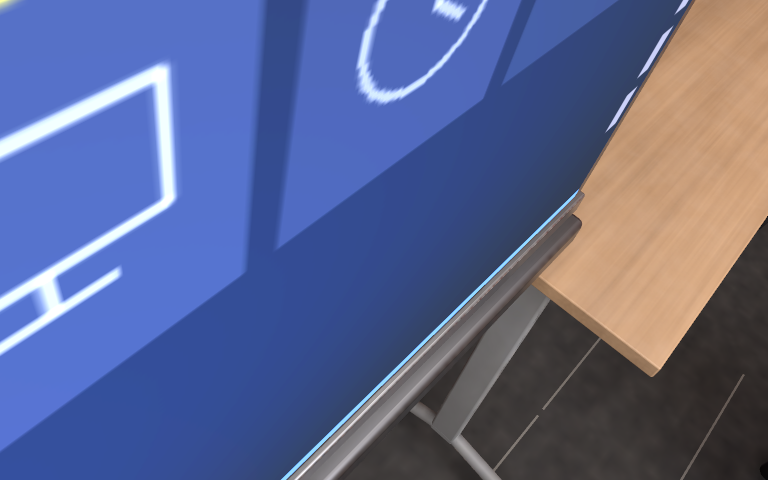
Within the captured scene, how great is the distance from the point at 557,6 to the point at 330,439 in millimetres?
374

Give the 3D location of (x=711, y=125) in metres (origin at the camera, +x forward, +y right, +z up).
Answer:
(1.255, 0.558, 0.195)

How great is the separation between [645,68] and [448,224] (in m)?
0.29

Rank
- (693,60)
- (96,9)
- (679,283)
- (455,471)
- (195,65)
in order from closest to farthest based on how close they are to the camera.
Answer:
(96,9), (195,65), (679,283), (693,60), (455,471)

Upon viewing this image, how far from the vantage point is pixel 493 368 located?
1273 mm

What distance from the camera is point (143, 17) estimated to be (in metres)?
0.14

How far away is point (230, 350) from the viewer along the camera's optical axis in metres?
0.29

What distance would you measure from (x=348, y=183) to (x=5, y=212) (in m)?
0.14

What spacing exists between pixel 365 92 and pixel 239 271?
73 millimetres

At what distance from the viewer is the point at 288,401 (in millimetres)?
400

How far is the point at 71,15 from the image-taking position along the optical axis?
5.06 inches

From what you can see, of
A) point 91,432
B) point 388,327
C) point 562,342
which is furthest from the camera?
point 562,342

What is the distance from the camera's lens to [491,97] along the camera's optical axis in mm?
340

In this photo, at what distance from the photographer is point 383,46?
226mm

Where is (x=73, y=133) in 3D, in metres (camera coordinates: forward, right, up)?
(0.147, -0.062, 0.021)

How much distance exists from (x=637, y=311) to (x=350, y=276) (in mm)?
727

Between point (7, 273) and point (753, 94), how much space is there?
4.666 ft

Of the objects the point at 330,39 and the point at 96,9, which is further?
the point at 330,39

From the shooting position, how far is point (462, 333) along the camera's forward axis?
688 mm

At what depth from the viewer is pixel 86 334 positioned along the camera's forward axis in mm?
198

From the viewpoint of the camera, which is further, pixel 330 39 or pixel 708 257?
pixel 708 257

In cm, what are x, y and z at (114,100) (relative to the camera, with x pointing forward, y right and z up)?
(15.0, -5.5, 2.8)

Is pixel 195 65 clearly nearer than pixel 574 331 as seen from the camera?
Yes
